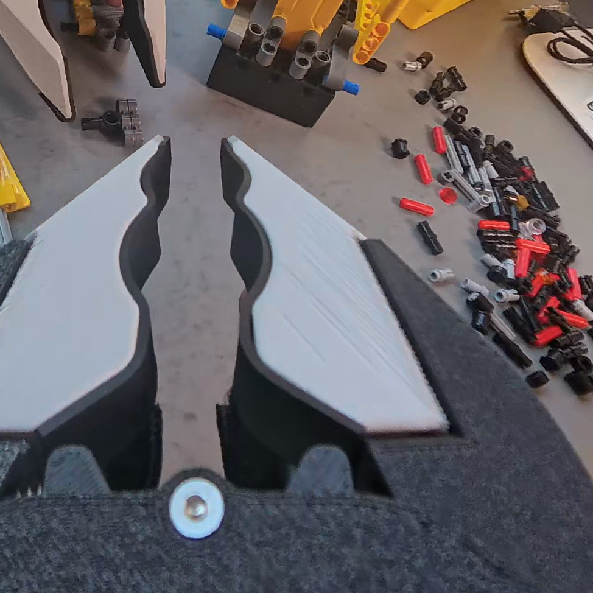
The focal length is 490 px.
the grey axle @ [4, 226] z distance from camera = 15.4 centimeters
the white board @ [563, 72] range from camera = 33.9 centimeters
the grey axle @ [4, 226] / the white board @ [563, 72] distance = 35.6 centimeters
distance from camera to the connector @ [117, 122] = 18.3 centimeters
